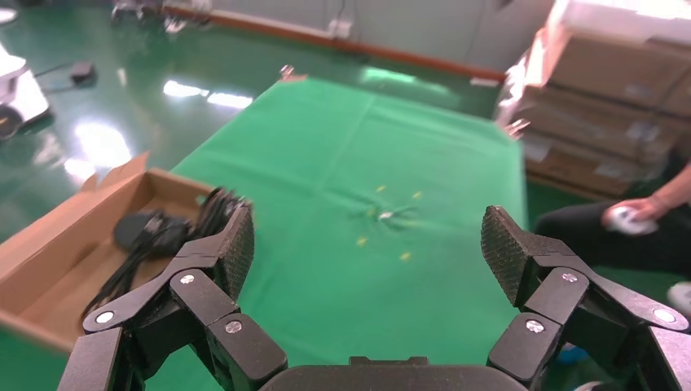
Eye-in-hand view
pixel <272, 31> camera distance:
3.276 m
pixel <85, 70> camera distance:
2.611 m
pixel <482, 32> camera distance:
2.645 m
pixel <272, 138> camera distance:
0.697 m
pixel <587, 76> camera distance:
1.471 m
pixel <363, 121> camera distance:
0.766 m
